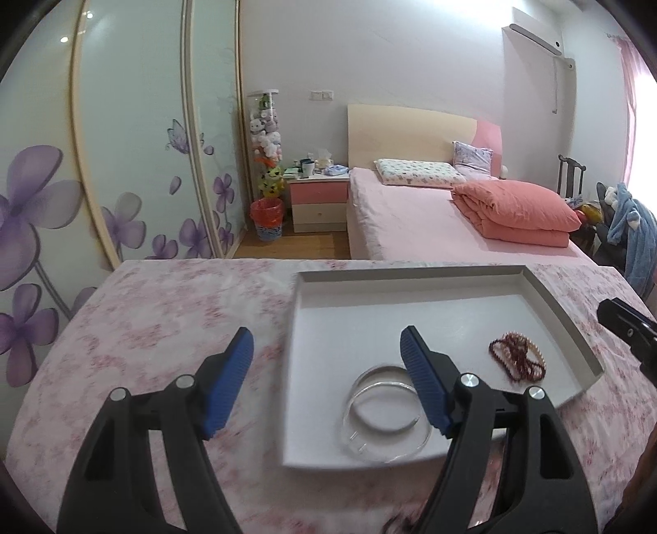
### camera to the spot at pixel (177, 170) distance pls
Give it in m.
I'd say 1.058 m.

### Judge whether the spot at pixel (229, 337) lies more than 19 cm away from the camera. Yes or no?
Yes

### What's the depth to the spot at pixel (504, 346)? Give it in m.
The camera is 0.211 m from the spot at pixel (504, 346).

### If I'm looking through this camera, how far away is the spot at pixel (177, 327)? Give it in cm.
25.5 cm or so.

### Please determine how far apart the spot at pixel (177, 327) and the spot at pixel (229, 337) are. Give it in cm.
Around 7.3 cm.

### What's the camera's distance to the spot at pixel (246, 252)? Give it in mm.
Approximately 1833 mm.

